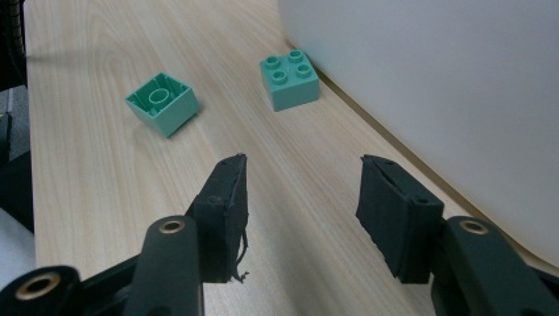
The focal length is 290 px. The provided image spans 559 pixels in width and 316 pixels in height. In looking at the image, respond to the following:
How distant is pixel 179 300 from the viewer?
1.85 inches

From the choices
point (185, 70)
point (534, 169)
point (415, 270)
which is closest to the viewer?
point (415, 270)

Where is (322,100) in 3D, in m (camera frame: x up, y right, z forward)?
(0.039, 0.029, 0.194)

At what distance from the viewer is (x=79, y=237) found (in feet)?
0.507

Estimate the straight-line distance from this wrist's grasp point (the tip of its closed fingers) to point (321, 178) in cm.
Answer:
5.0

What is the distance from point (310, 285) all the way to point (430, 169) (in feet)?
0.294

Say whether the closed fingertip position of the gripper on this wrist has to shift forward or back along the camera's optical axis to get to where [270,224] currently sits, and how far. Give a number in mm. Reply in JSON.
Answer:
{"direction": "forward", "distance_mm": 36}

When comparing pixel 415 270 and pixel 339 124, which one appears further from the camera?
pixel 339 124

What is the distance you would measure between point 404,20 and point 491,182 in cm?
7.5

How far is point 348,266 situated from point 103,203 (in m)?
0.140

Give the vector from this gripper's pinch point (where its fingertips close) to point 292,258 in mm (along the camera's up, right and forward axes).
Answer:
(-42, -3, 25)

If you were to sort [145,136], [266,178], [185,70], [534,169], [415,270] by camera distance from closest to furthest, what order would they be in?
[415,270] → [534,169] → [266,178] → [145,136] → [185,70]

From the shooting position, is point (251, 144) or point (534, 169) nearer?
point (534, 169)

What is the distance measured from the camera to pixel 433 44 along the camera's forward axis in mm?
108

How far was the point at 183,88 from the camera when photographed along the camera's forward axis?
18.4cm

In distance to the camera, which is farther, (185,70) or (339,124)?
(185,70)

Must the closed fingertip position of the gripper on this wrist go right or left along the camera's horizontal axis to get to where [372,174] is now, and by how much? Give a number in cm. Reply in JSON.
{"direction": "right", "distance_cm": 2.1}

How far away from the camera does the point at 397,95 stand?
0.459 ft

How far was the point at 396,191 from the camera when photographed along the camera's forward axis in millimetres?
78

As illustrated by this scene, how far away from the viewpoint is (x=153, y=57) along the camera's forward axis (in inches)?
9.56

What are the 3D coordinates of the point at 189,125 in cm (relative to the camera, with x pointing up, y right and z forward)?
(2.2, -6.1, 19.3)

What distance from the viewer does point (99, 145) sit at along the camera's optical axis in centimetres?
19.2

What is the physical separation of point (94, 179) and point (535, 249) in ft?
0.746

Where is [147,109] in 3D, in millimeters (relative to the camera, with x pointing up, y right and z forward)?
(32, -88, 191)

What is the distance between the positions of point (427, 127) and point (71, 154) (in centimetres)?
21.5

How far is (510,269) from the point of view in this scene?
5.5cm

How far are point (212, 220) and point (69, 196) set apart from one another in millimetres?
150
